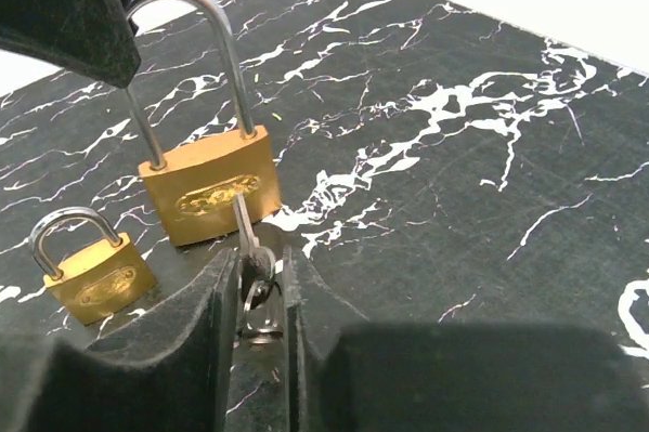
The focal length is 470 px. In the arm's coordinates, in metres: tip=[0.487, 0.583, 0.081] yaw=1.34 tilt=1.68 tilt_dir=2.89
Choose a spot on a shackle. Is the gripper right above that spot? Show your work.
Shackle: at (77, 212)
Going straight down, the gripper lands at: (285, 335)
Error right in the image ≈ -0.069 m
Error up in the image ≈ 0.029 m
Image right, in the arm's axes = (cos(yaw), sin(yaw)) = (cos(1.34), sin(1.34)) = (0.229, 0.973)
Image up, in the arm's axes = (-sin(yaw), cos(yaw)) = (-0.973, 0.229)
Move = error right * image right + error up * image up = -0.069 * (0.229, 0.973) + 0.029 * (-0.973, 0.229) = (-0.044, -0.060) m
Goal = tip + move = (0.487, 0.583) + (-0.044, -0.060) = (0.443, 0.523) m
Distance to move = sqrt((-0.044)^2 + (-0.060)^2) = 0.074 m
Lined up (within 0.02 m)? 0.074 >= 0.02, so no
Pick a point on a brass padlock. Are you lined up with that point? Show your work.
Brass padlock: at (99, 280)
Going straight down, the gripper lands at: (285, 335)
Error right in the image ≈ -0.073 m
Error up in the image ≈ 0.022 m
Image right, in the arm's axes = (cos(yaw), sin(yaw)) = (cos(1.34), sin(1.34)) = (0.229, 0.973)
Image up, in the arm's axes = (-sin(yaw), cos(yaw)) = (-0.973, 0.229)
Move = error right * image right + error up * image up = -0.073 * (0.229, 0.973) + 0.022 * (-0.973, 0.229) = (-0.038, -0.066) m
Goal = tip + move = (0.487, 0.583) + (-0.038, -0.066) = (0.449, 0.517) m
Distance to move = sqrt((-0.038)^2 + (-0.066)^2) = 0.076 m
Lined up (within 0.02 m)? 0.076 >= 0.02, so no
